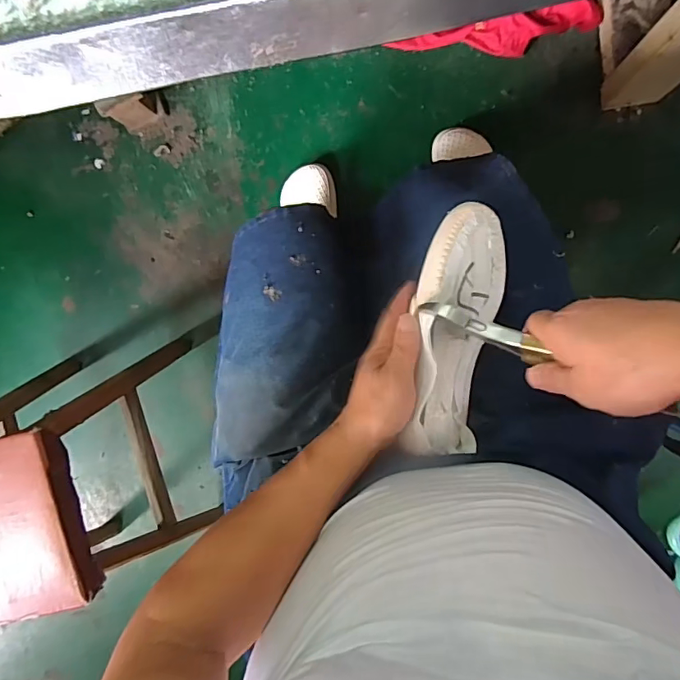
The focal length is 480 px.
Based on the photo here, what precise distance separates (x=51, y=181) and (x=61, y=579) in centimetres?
88.1

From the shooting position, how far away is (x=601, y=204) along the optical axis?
92.3cm

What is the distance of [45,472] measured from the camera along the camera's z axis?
578 millimetres

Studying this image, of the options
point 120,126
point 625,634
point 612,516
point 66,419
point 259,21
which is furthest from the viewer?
point 120,126

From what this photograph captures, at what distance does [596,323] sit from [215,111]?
3.214ft

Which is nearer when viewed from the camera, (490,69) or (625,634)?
(625,634)

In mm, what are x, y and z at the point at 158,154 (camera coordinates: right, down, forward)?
(-392, -401, 1050)

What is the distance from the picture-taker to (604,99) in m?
0.875

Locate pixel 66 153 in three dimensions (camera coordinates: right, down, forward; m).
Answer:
(-0.610, -0.417, 1.082)

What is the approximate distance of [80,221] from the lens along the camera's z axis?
1081 millimetres

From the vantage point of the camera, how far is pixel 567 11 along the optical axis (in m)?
0.865

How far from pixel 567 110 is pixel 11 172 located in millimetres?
1205

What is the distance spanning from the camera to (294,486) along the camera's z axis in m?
0.397

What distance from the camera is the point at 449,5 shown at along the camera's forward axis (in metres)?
0.324

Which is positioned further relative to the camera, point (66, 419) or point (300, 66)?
point (300, 66)

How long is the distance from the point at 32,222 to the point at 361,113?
2.547 feet

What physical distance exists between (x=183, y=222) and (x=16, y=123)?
1.445 feet

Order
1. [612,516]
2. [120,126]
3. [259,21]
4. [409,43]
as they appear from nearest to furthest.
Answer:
[259,21] → [612,516] → [409,43] → [120,126]

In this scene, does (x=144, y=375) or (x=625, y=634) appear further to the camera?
(x=144, y=375)

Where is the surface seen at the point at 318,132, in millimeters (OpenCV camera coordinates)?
(-45, -429, 1004)

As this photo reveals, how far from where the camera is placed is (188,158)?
3.426 feet

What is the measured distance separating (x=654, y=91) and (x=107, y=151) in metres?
1.078

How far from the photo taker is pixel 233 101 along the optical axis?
102.7 centimetres
